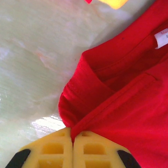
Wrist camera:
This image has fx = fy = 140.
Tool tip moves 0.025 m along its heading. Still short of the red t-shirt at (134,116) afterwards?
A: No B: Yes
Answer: A
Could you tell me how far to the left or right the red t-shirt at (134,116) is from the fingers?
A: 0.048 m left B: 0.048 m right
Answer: B
